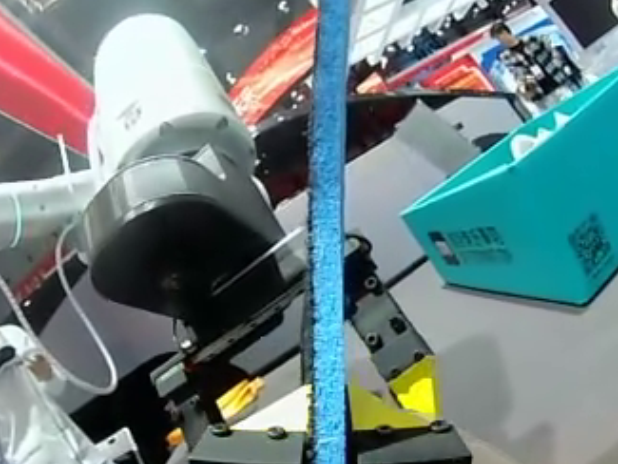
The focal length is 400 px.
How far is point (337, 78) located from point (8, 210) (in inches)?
23.58

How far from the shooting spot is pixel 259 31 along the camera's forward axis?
21.028ft

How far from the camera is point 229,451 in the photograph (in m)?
0.07

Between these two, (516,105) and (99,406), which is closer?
(99,406)

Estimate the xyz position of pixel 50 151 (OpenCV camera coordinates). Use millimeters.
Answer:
(-4315, -1359, 5628)

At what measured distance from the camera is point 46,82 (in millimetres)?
4563

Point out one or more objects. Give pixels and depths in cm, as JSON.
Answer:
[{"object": "insole", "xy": [328, 185], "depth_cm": 8.3}]

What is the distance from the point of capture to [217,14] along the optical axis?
18.689 ft

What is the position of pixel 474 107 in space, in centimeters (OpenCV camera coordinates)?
(119.4, -91.8, 266.8)

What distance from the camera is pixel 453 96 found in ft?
8.74

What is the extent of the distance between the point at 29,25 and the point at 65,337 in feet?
14.74

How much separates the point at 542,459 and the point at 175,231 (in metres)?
0.23

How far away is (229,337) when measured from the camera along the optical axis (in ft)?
0.65

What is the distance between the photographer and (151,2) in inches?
193.11

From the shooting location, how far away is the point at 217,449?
2.95 inches

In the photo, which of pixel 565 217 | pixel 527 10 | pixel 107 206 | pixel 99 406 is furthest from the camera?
pixel 527 10

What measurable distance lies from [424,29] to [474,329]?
26.053ft

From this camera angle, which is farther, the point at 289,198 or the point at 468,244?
the point at 289,198
